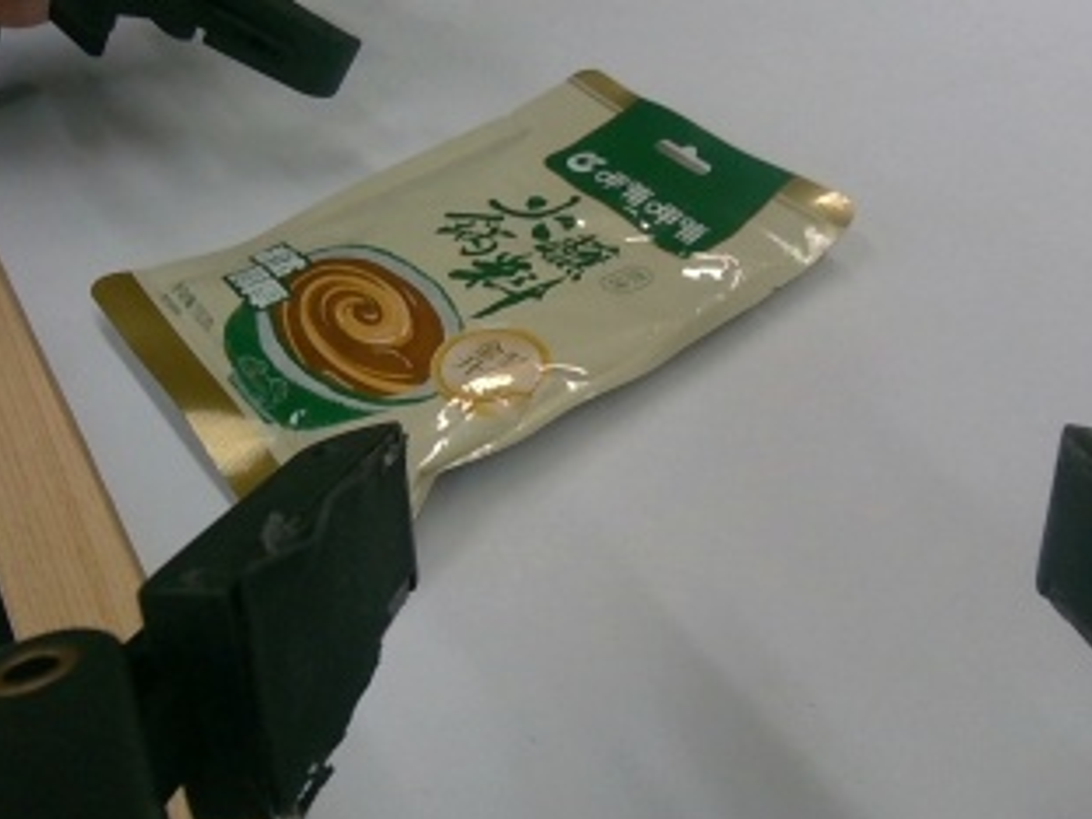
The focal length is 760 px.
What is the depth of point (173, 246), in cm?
23.4
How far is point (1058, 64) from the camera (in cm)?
32.3
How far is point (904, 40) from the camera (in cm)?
32.9
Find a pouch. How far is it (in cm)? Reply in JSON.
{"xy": [463, 295], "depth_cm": 21.1}
